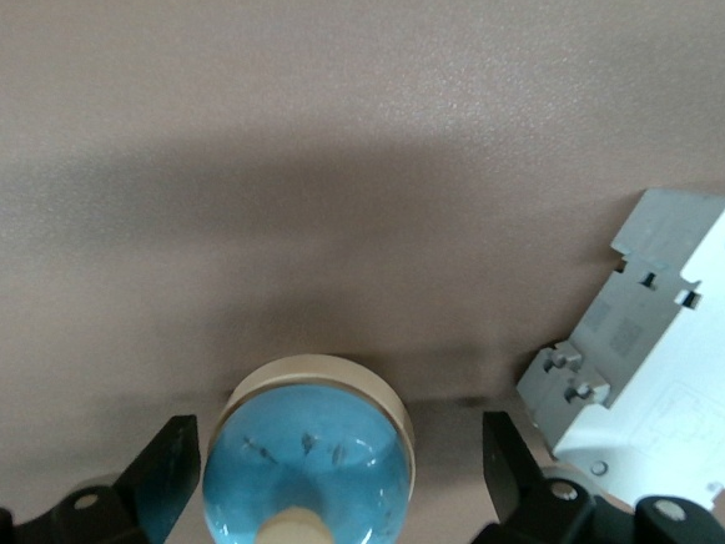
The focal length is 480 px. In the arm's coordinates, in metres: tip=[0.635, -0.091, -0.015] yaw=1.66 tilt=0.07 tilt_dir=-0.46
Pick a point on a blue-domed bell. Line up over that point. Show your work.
Blue-domed bell: at (310, 469)
Going straight down, the gripper lands at: (340, 422)
Error right in the image ~ -0.003 m
Error up in the image ~ 0.012 m, ignoring height (the point only appears below the landing spot because of the viewpoint)
Image right, in the arm's axes = (cos(yaw), sin(yaw)) = (cos(1.66), sin(1.66)) = (-0.089, 0.996)
Image up, in the arm's axes = (-sin(yaw), cos(yaw)) = (-0.996, -0.089)
Move = error right * image right + error up * image up = -0.003 * (-0.089, 0.996) + 0.012 * (-0.996, -0.089) = (-0.012, -0.004) m
Goal = tip + move = (0.635, -0.091) + (-0.012, -0.004) = (0.623, -0.095) m
Distance to move = sqrt((-0.012)**2 + (-0.004)**2) = 0.013 m
Lined up already (within 0.02 m)? 0.013 < 0.02, so yes
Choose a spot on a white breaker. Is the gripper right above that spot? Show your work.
White breaker: at (668, 344)
Going straight down, the gripper lands at: (340, 422)
Error right in the image ~ 0.082 m
Error up in the image ~ 0.044 m
Image right, in the arm's axes = (cos(yaw), sin(yaw)) = (cos(1.66), sin(1.66)) = (-0.089, 0.996)
Image up, in the arm's axes = (-sin(yaw), cos(yaw)) = (-0.996, -0.089)
Move = error right * image right + error up * image up = 0.082 * (-0.089, 0.996) + 0.044 * (-0.996, -0.089) = (-0.051, 0.078) m
Goal = tip + move = (0.635, -0.091) + (-0.051, 0.078) = (0.584, -0.013) m
Distance to move = sqrt((-0.051)**2 + 0.078**2) = 0.093 m
Lined up (within 0.02 m)? 0.093 >= 0.02, so no
